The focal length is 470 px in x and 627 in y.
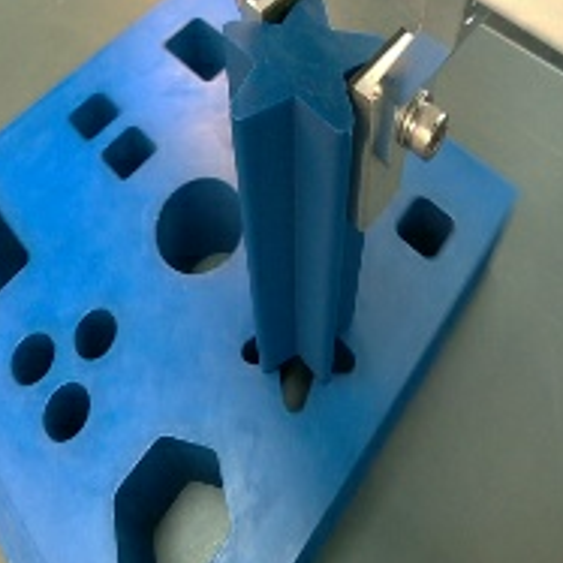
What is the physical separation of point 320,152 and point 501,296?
18.1cm

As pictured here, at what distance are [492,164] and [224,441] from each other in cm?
21.4

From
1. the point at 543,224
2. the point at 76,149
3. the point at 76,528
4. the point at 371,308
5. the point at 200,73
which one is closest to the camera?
the point at 76,528

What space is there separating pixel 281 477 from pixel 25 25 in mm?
359

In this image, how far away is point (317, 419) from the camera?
0.182 m

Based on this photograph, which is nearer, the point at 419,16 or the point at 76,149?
the point at 419,16

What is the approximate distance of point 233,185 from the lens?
0.231m

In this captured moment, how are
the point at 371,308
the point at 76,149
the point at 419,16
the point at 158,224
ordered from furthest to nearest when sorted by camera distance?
the point at 76,149 > the point at 158,224 > the point at 371,308 > the point at 419,16

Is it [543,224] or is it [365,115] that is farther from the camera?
[543,224]

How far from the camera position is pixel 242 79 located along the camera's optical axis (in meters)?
0.124

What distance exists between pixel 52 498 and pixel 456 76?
30.4 cm

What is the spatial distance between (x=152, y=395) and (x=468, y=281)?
0.452ft

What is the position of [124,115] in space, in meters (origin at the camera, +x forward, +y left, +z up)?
(0.256, 0.085, 0.068)

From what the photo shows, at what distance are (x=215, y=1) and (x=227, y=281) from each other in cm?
15.8

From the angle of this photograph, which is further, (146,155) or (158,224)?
(146,155)

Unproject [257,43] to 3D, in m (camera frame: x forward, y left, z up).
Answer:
(0.120, 0.006, 0.046)

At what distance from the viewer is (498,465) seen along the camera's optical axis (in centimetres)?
21.8

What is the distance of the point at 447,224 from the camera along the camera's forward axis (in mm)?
218

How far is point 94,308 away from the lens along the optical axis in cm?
20.8

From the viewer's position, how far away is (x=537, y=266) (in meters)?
0.258

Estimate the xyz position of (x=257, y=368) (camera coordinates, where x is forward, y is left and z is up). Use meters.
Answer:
(0.192, 0.010, -0.026)

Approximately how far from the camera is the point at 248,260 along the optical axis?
142mm

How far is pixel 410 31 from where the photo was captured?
103 millimetres
